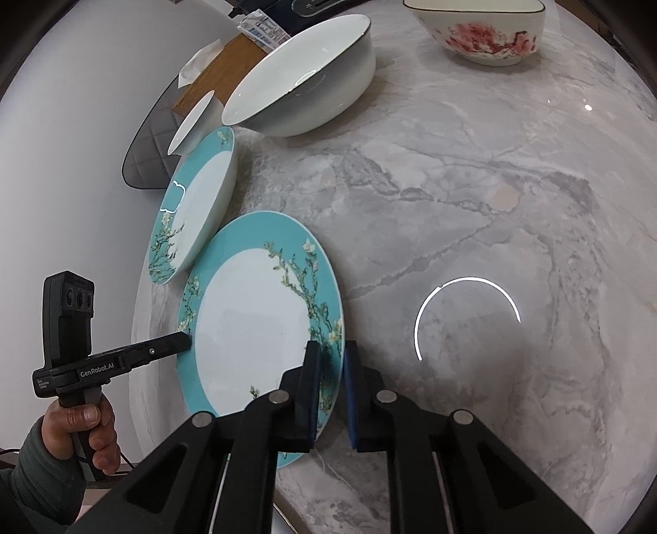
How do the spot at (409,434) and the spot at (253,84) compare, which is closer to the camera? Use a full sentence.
Between the spot at (409,434) and the spot at (253,84), the lens is nearest to the spot at (409,434).

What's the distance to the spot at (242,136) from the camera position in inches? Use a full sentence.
Seen from the camera, the spot at (242,136) lies at a depth of 10.3 in.

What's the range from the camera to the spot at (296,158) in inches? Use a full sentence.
The spot at (296,158) lies at roughly 7.3 in from the camera.

